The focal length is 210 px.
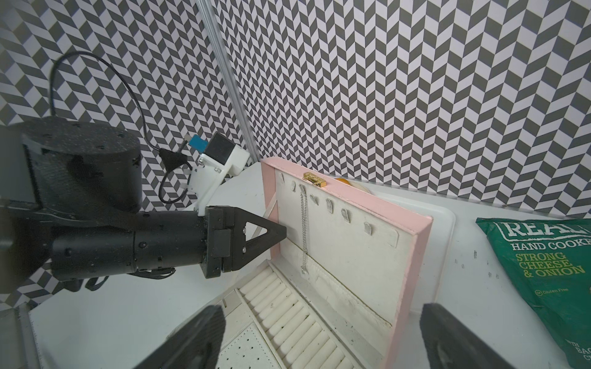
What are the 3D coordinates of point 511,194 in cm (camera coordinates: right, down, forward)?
(44.3, 0.3, 45.0)

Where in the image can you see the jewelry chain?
[304, 227]

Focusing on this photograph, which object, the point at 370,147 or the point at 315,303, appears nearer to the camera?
the point at 315,303

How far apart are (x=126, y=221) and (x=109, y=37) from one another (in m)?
0.60

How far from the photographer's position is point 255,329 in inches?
10.75

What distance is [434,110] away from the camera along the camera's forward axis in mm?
458

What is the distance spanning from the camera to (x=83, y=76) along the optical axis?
0.49m

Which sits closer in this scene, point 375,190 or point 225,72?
point 375,190

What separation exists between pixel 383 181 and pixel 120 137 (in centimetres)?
58.1

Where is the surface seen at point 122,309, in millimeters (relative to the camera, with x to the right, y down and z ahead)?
(-377, 222, 417)

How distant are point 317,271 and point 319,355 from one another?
0.09 metres

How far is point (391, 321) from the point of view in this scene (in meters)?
0.21

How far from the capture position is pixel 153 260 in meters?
0.20

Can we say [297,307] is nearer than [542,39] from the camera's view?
Yes

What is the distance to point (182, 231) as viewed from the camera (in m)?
0.21

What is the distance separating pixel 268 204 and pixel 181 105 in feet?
1.91

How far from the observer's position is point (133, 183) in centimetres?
17.7

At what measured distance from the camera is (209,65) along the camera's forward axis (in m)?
0.70
